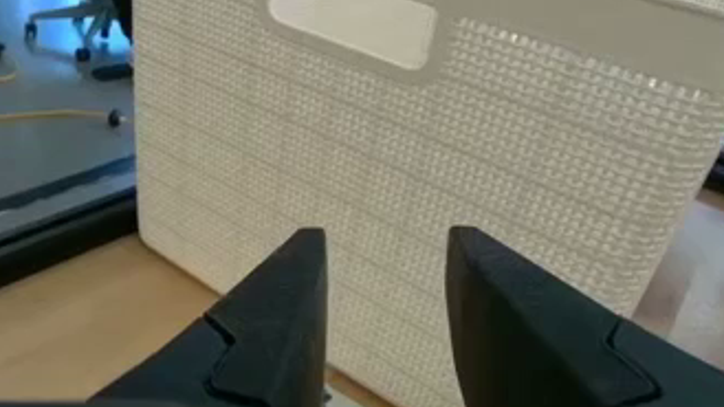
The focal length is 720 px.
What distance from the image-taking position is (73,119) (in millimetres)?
2571

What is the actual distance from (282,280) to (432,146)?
18.1cm

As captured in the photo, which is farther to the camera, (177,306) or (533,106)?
(177,306)

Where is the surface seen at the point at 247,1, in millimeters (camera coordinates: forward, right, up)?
(280, -47, 82)

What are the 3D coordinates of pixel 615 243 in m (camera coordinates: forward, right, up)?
(0.237, 0.080, -0.012)

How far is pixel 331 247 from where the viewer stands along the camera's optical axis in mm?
314

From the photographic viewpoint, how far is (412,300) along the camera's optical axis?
299mm

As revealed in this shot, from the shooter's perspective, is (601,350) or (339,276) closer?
(601,350)

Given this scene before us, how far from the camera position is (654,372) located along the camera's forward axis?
0.066 m

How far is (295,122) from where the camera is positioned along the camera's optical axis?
29.3cm

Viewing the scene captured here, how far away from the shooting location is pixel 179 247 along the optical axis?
38.2 centimetres

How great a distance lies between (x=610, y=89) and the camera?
215 mm

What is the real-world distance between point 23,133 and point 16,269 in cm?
228.7

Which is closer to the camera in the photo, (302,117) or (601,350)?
(601,350)

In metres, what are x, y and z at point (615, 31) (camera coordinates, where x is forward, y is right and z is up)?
(0.208, 0.072, 0.050)

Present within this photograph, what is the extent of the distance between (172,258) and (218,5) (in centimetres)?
15.8

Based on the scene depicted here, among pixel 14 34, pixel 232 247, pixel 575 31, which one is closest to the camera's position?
pixel 575 31

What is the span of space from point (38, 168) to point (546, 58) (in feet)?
7.518

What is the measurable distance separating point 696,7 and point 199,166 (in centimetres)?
22.8

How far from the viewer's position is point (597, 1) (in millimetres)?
206

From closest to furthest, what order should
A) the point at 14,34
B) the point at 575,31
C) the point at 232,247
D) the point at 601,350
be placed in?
the point at 601,350 → the point at 575,31 → the point at 232,247 → the point at 14,34

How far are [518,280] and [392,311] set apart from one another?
22.4 centimetres

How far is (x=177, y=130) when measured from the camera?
1.121 ft
